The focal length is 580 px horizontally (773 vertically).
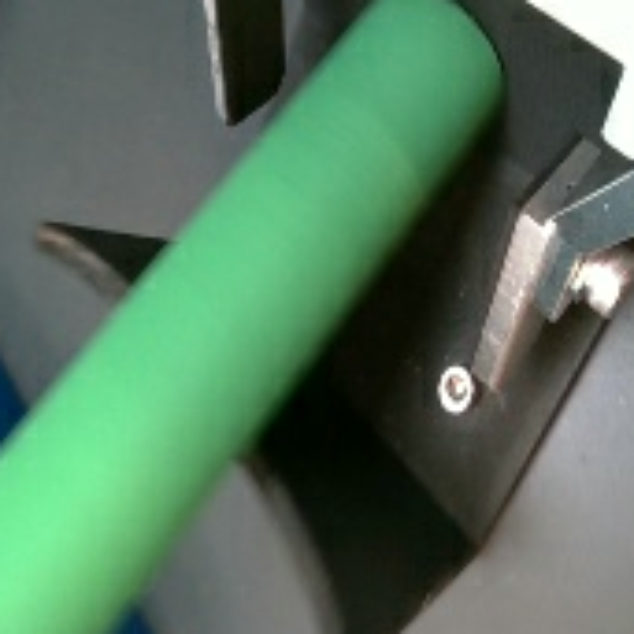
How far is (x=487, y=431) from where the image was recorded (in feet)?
0.512

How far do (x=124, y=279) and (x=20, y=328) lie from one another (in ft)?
0.588

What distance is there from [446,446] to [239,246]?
0.076 m

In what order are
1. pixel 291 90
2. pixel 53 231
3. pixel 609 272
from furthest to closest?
pixel 291 90 > pixel 53 231 > pixel 609 272

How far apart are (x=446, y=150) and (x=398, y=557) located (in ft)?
0.236

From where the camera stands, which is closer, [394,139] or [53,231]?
[394,139]

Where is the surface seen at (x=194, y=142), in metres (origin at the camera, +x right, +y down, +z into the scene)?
(-0.049, -0.052, 0.232)

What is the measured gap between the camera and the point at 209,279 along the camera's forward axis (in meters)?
0.122

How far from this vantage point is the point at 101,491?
110 mm

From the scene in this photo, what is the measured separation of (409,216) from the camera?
13.2 cm

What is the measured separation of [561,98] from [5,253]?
0.290 meters

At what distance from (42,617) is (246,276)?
61 mm

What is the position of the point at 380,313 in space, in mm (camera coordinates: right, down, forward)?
(19, -1, 176)

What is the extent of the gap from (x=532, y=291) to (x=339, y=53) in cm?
6.6

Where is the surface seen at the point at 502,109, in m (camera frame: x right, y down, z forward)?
(0.047, -0.039, 0.146)

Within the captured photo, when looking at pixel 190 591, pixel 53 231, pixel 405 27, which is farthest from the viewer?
pixel 190 591

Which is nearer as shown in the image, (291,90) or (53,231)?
(53,231)

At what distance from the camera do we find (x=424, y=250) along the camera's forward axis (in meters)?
0.167

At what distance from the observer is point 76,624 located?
107 mm

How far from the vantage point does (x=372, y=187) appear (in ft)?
0.417

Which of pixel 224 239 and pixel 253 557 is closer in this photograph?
pixel 224 239

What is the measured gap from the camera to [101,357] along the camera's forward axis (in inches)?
4.79

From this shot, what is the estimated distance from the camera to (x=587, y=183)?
10.2 centimetres
